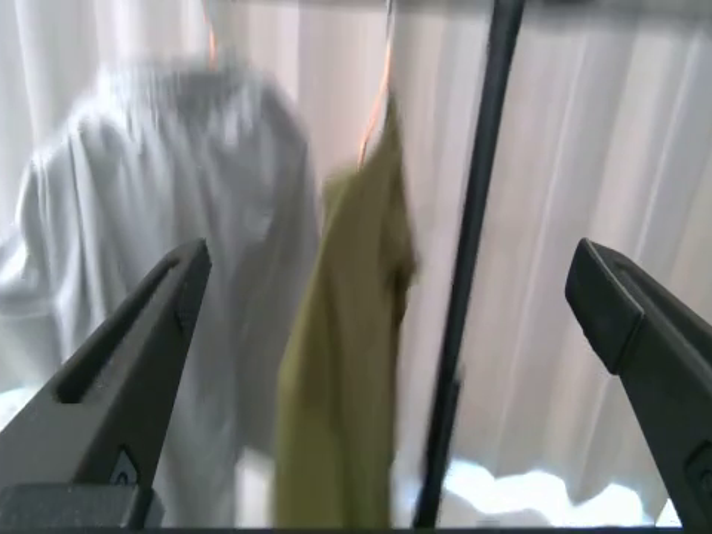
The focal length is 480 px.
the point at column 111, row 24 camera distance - 1.093 m.
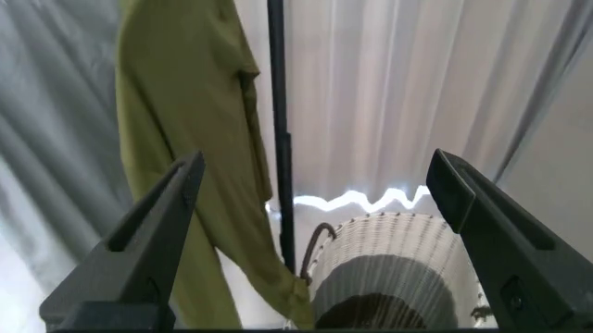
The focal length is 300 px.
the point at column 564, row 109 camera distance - 0.993 m.
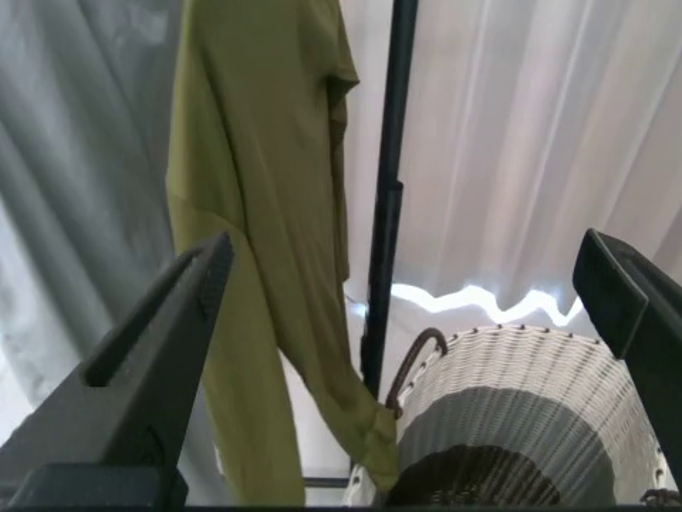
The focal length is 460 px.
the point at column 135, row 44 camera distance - 0.423 m.
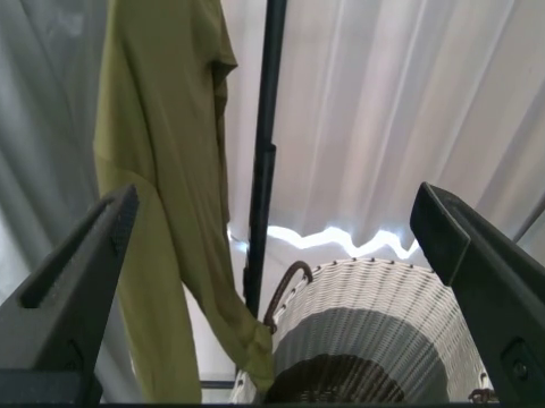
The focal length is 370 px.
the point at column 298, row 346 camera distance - 0.828 m.
